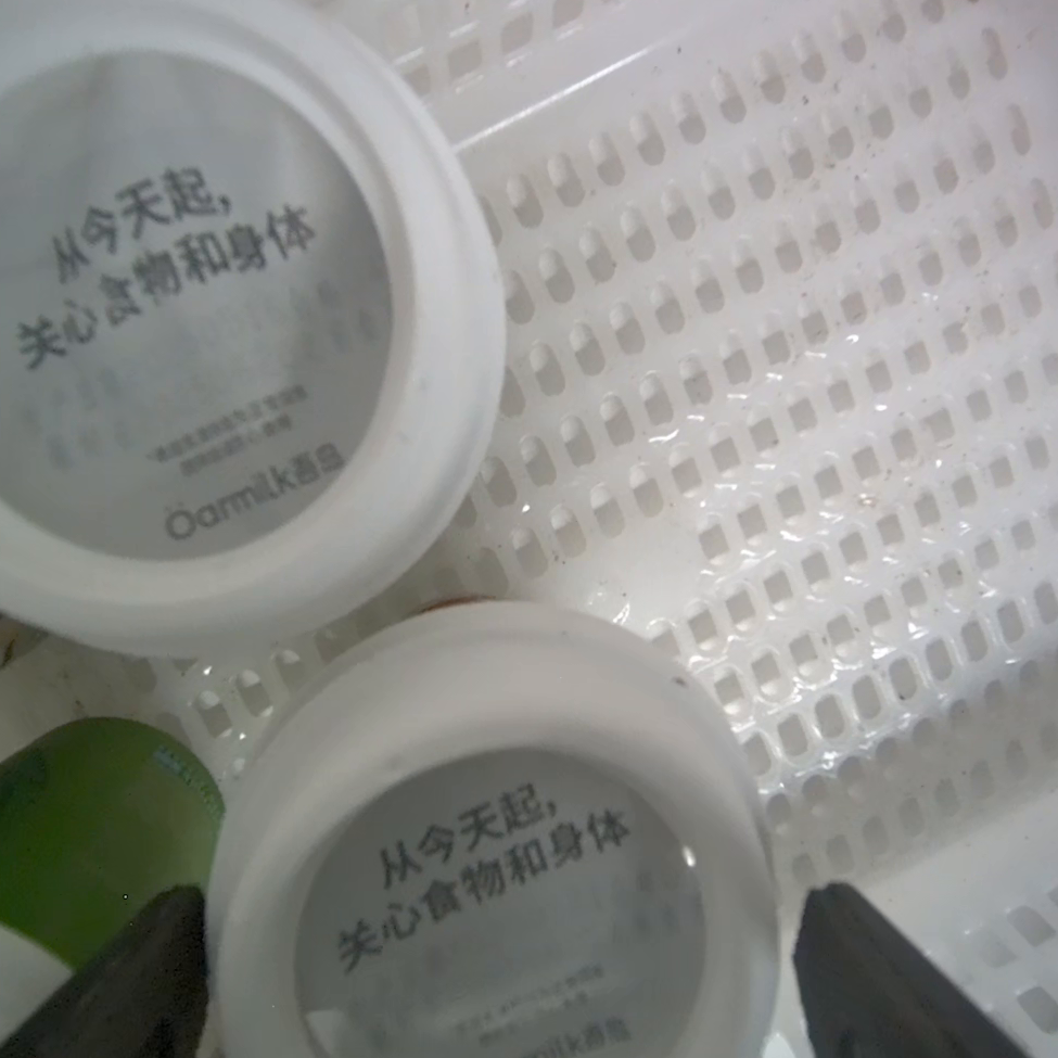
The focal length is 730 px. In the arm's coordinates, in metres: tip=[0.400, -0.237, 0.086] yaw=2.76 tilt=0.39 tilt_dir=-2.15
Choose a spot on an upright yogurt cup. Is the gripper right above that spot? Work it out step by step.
Upright yogurt cup: at (497, 993)
Spot straight below the gripper: (510, 921)
Error right in the picture ≈ -0.002 m
Error up in the picture ≈ -0.006 m
Picture right, in the arm's axes = (cos(yaw), sin(yaw)) = (cos(2.76), sin(2.76)) = (-0.928, 0.372)
Picture up, in the arm's axes = (-sin(yaw), cos(yaw)) = (-0.372, -0.928)
Move = error right · picture right + error up · picture up = -0.002 · (-0.928, 0.372) + (-0.006) · (-0.372, -0.928) = (0.004, 0.005) m
Goal = tip + move = (0.400, -0.237) + (0.004, 0.005) = (0.404, -0.232) m
Length of the move = √(0.004² + 0.005²) = 0.006 m
Lined up (within 0.02 m)? 0.006 < 0.02, so yes
